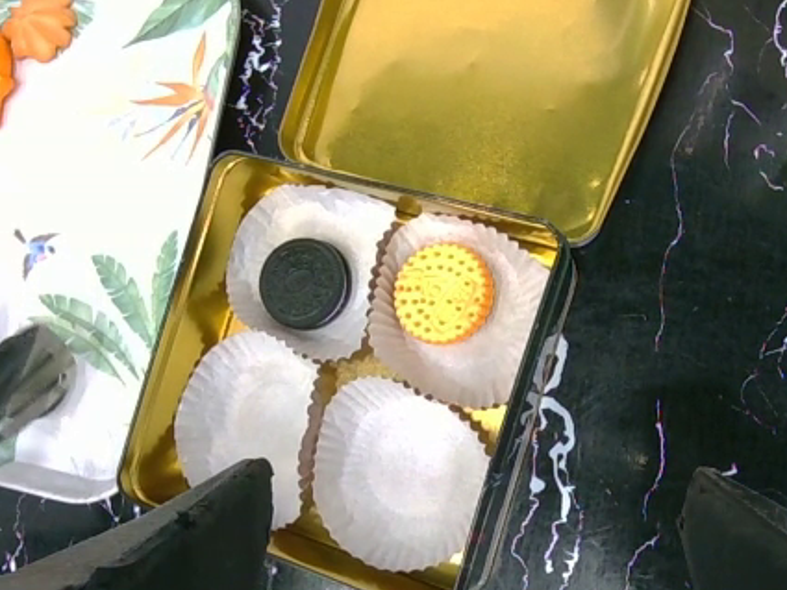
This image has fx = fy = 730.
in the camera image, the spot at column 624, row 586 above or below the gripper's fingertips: Below.
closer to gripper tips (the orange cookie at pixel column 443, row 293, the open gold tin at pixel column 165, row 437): The orange cookie.
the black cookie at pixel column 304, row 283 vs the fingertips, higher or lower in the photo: Higher.
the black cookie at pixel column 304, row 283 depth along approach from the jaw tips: 186mm.
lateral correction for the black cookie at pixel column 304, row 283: Left.
